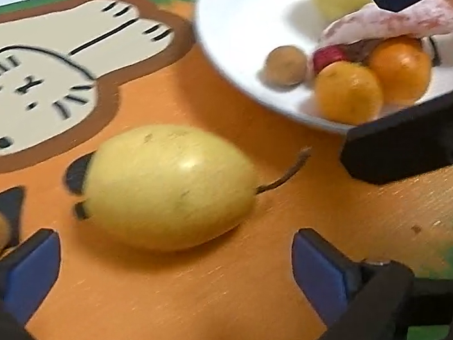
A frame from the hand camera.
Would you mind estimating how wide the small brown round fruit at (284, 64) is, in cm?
Around 2.7 centimetres, I'd say.
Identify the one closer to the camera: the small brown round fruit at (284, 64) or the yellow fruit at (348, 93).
Pretty sure it's the yellow fruit.
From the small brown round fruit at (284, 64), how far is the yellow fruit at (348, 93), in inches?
roughly 2.0 inches
